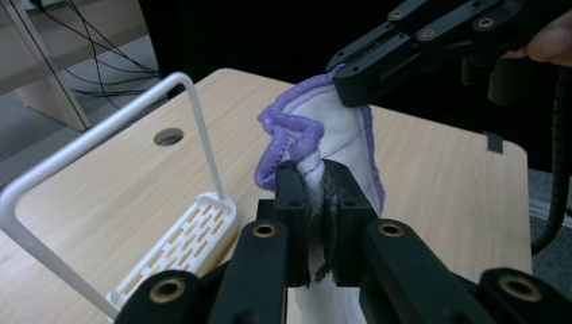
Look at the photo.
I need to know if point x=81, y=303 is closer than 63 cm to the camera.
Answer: yes
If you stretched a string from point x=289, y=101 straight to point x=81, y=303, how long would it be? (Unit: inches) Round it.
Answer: My estimate is 12 in.
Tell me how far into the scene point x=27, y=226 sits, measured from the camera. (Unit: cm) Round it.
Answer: I'd say 36 cm.
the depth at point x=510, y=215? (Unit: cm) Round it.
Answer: Estimated at 36 cm.
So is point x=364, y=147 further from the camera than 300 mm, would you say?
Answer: no
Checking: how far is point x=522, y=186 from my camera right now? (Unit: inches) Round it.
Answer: It's 16 in away.
